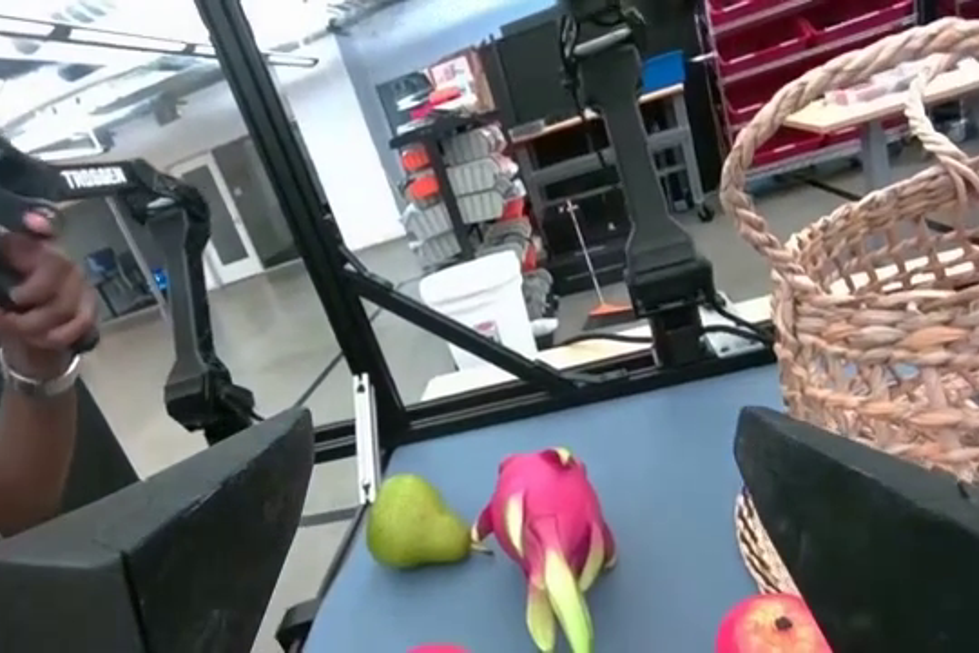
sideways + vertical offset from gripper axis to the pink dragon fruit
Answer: Roughly 4.2 cm to the right and 21.0 cm down.
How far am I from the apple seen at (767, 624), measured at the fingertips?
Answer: Close to 26.1 cm.
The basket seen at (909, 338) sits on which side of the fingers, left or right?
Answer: Right, no doubt.
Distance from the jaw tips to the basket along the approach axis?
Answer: 13.0 cm or so.
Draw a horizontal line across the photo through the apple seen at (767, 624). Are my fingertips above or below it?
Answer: The fingertips appear above the apple seen at (767, 624) in the photo.
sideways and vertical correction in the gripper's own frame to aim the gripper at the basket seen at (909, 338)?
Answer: To center the basket seen at (909, 338) on the tool axis, the gripper moves 17.4 cm to the right and 3.3 cm down.
